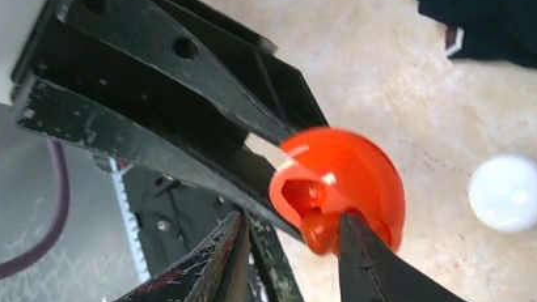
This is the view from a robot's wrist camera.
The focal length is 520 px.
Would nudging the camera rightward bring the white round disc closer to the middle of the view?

yes

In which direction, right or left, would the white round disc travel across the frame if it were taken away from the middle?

right

